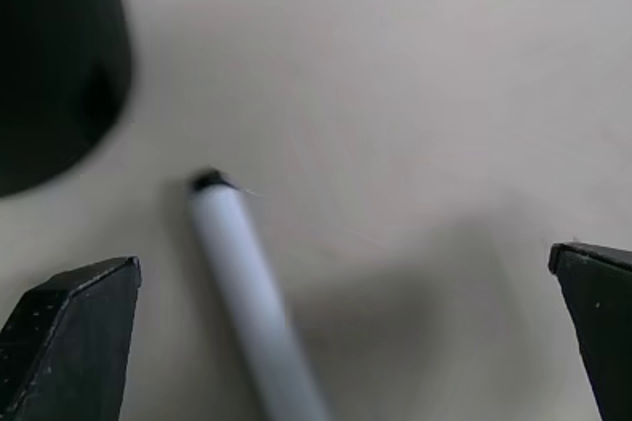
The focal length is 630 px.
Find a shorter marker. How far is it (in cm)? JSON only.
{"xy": [274, 368], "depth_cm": 11.6}
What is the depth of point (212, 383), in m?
0.118
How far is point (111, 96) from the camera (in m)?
0.135
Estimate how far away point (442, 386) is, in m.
0.116
